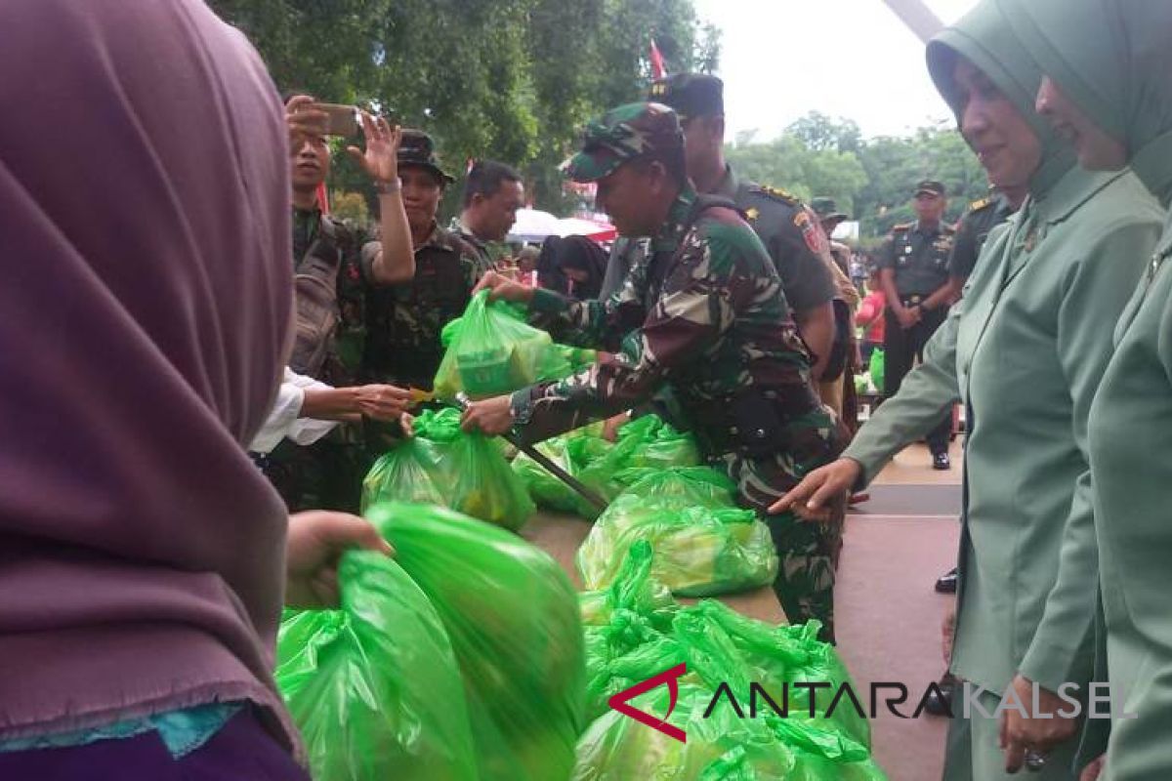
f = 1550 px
distance between the camouflage cap at (623, 140) and the soldier in camouflage uniform at (690, 342) (m): 0.52
depth order the man holding smartphone at (334, 295) vs the soldier in camouflage uniform at (690, 342) - farther: man holding smartphone
the point at (1167, 578) z-depth (m): 2.46
closer to viewer the green plastic bag at (682, 535) vs the point at (1091, 662): point at (1091, 662)
range to the camouflage trousers at (793, 534) (m): 3.67
deeper of the point at (42, 500) and the camouflage cap at (623, 140): camouflage cap at (623, 140)
